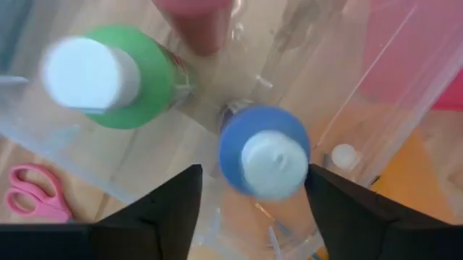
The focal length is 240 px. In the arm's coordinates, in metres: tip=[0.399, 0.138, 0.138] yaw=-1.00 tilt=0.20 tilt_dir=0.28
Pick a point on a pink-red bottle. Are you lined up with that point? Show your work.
Pink-red bottle: pixel (195, 21)
Spot straight below the gripper: (255, 172)
Offset right in the picture ≈ -0.028 m
Offset up in the picture ≈ 0.071 m
Picture right, in the arm's axes = (cos(yaw), sin(yaw)) = (cos(-1.00), sin(-1.00)) = (0.540, -0.841)
Picture up, in the arm's axes = (-sin(yaw), cos(yaw)) = (0.841, 0.540)
Move = offset right × picture right + offset up × picture up = -0.028 × (0.540, -0.841) + 0.071 × (0.841, 0.540) = (0.045, 0.062) m
Goal = tip + move = (0.399, 0.138) + (0.045, 0.062) = (0.444, 0.200) m
Distance to move = √(0.045² + 0.062²) = 0.077 m
Lined up (within 0.02 m)? 0.077 ≥ 0.02, so no
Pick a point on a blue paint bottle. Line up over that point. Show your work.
Blue paint bottle: pixel (264, 159)
Spot straight below the gripper: (255, 172)
Offset right in the picture ≈ 0.001 m
Offset up in the picture ≈ 0.010 m
Picture right, in the arm's axes = (cos(yaw), sin(yaw)) = (cos(-1.00), sin(-1.00)) = (0.540, -0.841)
Picture up, in the arm's axes = (-sin(yaw), cos(yaw)) = (0.841, 0.540)
Move = offset right × picture right + offset up × picture up = 0.001 × (0.540, -0.841) + 0.010 × (0.841, 0.540) = (0.009, 0.005) m
Goal = tip + move = (0.399, 0.138) + (0.009, 0.005) = (0.408, 0.143) m
Distance to move = √(0.009² + 0.005²) = 0.010 m
Lined up to begin with (within 0.02 m)? 0.010 < 0.02, so yes
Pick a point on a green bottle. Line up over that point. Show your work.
Green bottle: pixel (109, 76)
Spot straight below the gripper: (255, 172)
Offset right in the picture ≈ -0.055 m
Offset up in the picture ≈ 0.042 m
Picture right, in the arm's axes = (cos(yaw), sin(yaw)) = (cos(-1.00), sin(-1.00)) = (0.540, -0.841)
Picture up, in the arm's axes = (-sin(yaw), cos(yaw)) = (0.841, 0.540)
Move = offset right × picture right + offset up × picture up = -0.055 × (0.540, -0.841) + 0.042 × (0.841, 0.540) = (0.006, 0.069) m
Goal = tip + move = (0.399, 0.138) + (0.006, 0.069) = (0.405, 0.207) m
Distance to move = √(0.006² + 0.069²) = 0.069 m
Lined up to begin with (within 0.02 m)? 0.069 ≥ 0.02, so no
